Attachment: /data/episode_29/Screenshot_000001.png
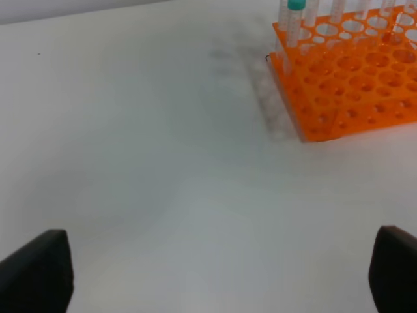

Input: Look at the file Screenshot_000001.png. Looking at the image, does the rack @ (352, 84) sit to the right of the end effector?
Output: Yes.
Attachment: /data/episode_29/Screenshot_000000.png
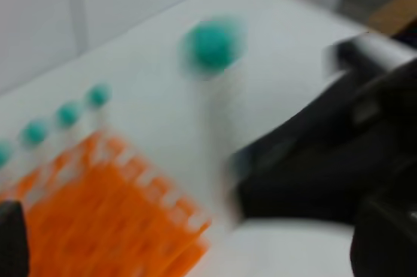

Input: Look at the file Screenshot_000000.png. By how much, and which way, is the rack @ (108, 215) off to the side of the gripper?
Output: Left 0.072 metres.
